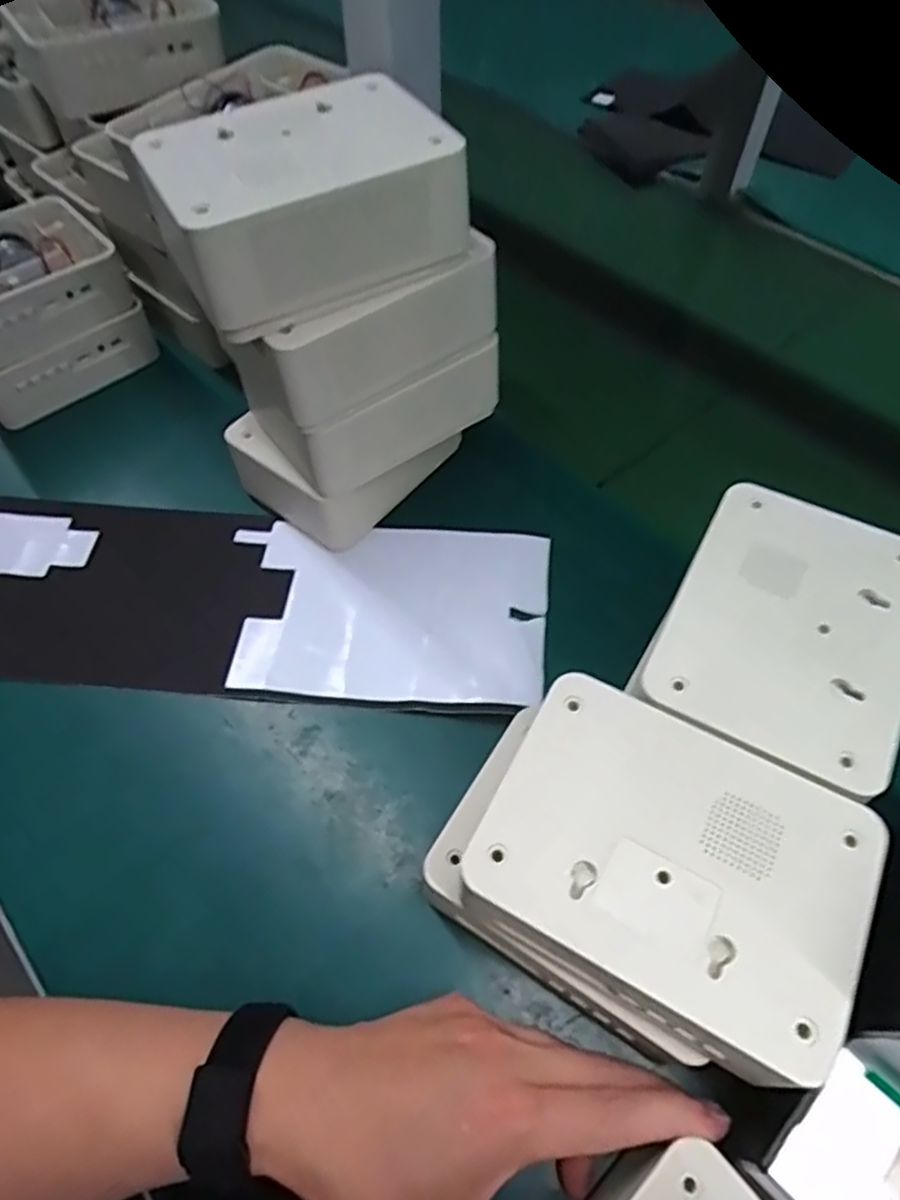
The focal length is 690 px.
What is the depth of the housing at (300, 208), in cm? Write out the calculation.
Opposite edges: (163, 240), (465, 138)
Real size: about 16.0 cm
Apparent size = sqrt((465 - 163)^2 + (240 - 138)^2) = 319 px
Depth = focal length * real size / apparent size = 690 * 16.0 / 319 = 34.6 cm
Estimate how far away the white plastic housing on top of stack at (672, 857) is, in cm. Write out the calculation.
Opposite edges: (489, 800), (858, 984)
Real size: about 16.3 cm
Apparent size = sqrt((858 - 489)^2 + (984 - 800)^2) = 412 px
Depth = focal length * real size / apparent size = 690 * 16.3 / 412 = 27.3 cm
